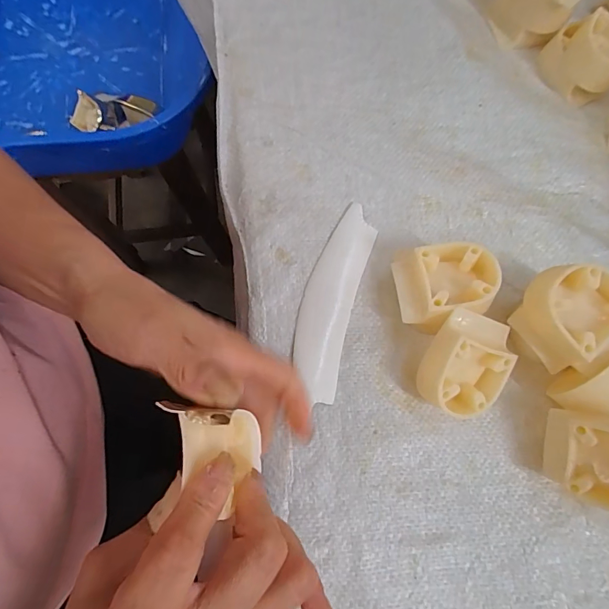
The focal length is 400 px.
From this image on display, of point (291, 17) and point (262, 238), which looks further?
point (291, 17)

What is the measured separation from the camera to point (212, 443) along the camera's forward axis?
0.176m

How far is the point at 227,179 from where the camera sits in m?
0.322

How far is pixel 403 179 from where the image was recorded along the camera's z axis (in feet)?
1.004

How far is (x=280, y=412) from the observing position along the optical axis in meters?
0.255

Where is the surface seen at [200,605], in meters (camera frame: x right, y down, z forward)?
(-0.039, 0.113, 0.147)

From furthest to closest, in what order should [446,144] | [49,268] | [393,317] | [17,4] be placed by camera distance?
1. [17,4]
2. [446,144]
3. [393,317]
4. [49,268]

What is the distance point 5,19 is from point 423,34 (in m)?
0.693

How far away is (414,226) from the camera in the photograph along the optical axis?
0.299 metres

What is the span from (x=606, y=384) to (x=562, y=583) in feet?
0.401

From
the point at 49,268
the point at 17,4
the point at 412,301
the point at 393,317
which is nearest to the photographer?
the point at 49,268

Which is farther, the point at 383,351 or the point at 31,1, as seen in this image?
the point at 31,1

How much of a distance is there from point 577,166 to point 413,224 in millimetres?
146

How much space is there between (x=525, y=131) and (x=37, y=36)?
0.742 metres

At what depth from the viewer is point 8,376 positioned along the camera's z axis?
217mm

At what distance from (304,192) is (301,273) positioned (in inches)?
2.49

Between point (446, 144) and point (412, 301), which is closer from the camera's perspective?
point (412, 301)

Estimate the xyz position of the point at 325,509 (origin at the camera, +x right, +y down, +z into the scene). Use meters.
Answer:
(0.013, 0.124, 0.238)

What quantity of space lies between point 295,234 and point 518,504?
230mm

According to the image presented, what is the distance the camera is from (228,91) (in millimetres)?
330

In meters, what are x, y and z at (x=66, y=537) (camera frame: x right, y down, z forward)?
(-0.147, 0.144, 0.245)

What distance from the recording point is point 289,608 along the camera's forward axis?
0.518 feet

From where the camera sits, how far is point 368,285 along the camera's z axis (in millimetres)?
284
